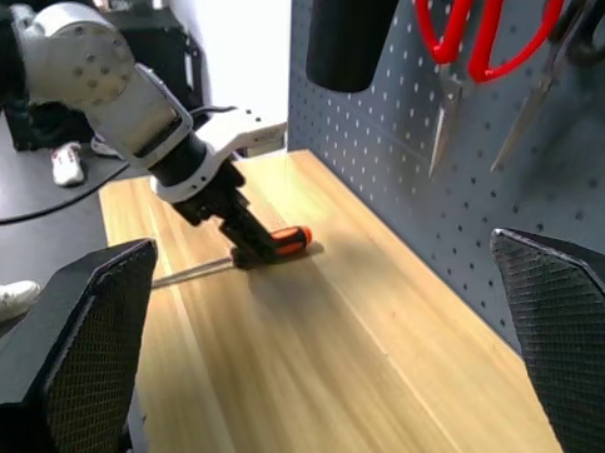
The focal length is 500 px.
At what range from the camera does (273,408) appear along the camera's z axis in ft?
1.17

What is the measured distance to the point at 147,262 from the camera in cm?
9.5

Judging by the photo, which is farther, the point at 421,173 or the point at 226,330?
the point at 421,173

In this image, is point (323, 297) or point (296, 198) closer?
point (323, 297)

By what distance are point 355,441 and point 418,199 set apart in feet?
0.82

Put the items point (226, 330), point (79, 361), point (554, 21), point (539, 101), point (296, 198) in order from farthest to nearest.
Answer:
point (296, 198) → point (226, 330) → point (539, 101) → point (554, 21) → point (79, 361)

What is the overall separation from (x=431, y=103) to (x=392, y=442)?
0.28 meters

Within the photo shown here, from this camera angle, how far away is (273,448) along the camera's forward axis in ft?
1.08

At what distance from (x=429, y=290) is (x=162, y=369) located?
0.818ft

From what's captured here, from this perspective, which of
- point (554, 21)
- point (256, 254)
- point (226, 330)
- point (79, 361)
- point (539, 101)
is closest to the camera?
point (79, 361)

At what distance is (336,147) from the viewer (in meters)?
0.65

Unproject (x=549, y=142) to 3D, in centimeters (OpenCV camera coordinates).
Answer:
(16.7, -5.8, 34.0)

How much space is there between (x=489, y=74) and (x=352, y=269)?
0.807 feet

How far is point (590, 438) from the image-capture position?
7.6cm

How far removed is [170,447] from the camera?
325 mm

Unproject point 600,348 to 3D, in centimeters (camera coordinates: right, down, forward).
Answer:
(4.3, 1.7, 7.2)

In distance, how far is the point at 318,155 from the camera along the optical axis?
69.7 cm

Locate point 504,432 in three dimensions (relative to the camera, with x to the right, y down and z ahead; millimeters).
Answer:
(140, 143, 349)

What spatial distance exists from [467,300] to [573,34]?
25.1 centimetres

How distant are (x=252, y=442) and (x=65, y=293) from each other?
296 millimetres

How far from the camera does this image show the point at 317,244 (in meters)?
0.52

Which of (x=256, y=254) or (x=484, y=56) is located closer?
(x=484, y=56)

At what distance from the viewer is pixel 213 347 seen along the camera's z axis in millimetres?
400
